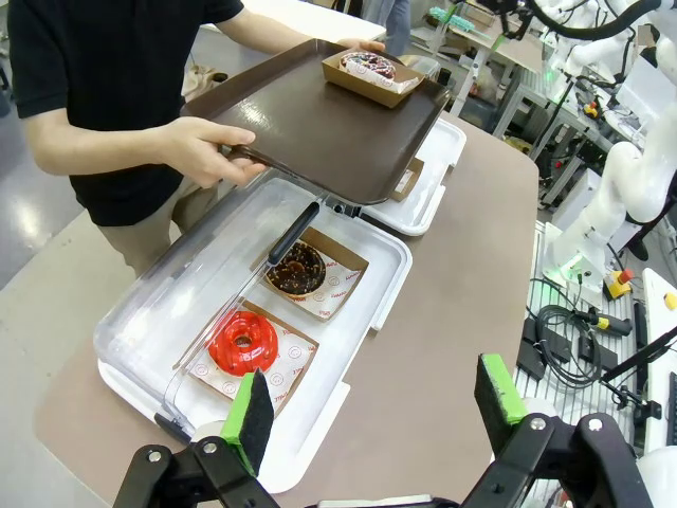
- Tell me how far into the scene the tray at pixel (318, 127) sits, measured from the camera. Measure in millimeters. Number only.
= 518
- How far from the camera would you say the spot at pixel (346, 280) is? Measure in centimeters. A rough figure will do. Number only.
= 60
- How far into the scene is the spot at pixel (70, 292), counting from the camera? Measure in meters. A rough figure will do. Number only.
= 1.34
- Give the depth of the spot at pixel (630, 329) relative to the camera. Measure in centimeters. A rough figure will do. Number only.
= 87
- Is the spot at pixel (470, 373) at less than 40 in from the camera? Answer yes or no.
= yes
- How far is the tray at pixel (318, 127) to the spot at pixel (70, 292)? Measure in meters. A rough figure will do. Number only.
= 1.42
